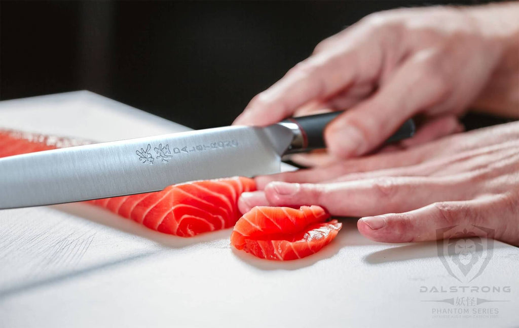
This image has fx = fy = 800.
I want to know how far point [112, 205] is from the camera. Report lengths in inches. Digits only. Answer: 15.6
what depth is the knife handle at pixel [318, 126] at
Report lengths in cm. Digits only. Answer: 44.6
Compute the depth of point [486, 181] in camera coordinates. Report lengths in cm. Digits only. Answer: 40.0
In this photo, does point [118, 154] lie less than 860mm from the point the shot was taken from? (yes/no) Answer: Yes
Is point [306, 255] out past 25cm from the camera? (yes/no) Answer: Yes
